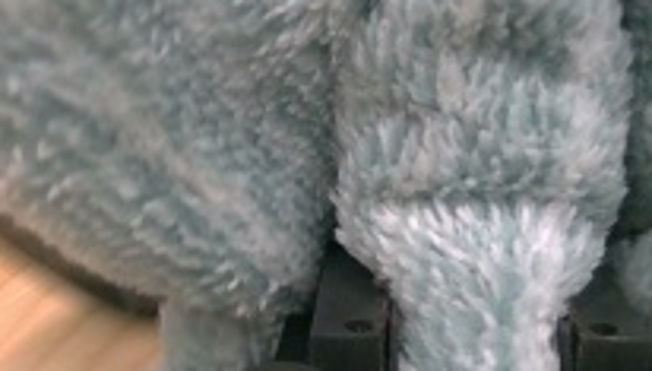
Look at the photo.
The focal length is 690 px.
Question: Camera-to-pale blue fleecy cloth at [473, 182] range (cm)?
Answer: About 7.8 cm from the camera.

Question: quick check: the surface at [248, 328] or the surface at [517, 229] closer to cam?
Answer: The surface at [517, 229] is the nearer one.

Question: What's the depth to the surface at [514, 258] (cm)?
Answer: Its depth is about 7.6 cm.

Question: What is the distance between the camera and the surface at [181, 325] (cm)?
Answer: The surface at [181, 325] sits about 9.8 cm away.

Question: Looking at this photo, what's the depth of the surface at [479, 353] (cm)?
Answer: It's about 7.2 cm away.

